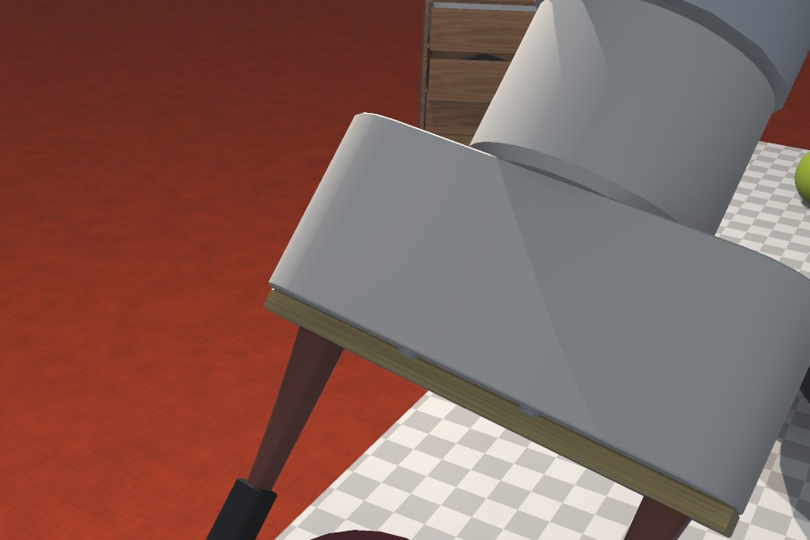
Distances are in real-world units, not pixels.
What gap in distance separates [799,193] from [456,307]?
2.972ft

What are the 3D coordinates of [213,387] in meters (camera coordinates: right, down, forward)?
(-0.363, 0.222, 1.959)

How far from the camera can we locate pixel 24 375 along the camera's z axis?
6.465 feet

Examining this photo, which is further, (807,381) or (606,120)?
(807,381)

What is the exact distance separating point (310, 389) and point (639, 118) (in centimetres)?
11.2

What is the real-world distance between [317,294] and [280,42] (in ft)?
14.12

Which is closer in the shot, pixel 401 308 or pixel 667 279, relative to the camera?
pixel 667 279

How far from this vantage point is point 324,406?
191.6 cm

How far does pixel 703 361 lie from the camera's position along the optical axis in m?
0.22

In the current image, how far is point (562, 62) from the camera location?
0.818 ft

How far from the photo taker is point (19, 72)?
3844 millimetres

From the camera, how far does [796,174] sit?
1056mm

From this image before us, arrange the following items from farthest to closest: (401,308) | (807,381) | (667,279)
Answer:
1. (807,381)
2. (401,308)
3. (667,279)

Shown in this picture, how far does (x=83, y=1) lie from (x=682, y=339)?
205.72 inches

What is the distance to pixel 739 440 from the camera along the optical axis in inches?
8.73

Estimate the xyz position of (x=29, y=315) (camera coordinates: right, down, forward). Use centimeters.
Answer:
(-78.9, 9.7, 218.2)

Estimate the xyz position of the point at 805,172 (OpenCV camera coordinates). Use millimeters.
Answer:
(401, -98, 1039)

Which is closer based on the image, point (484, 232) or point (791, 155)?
point (484, 232)

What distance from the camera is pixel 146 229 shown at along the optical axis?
2.60 m

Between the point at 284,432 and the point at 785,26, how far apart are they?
0.535 feet

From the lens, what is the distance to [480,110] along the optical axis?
292.5 cm

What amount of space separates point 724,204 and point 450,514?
1.250ft

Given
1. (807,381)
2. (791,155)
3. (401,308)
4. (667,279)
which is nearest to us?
(667,279)
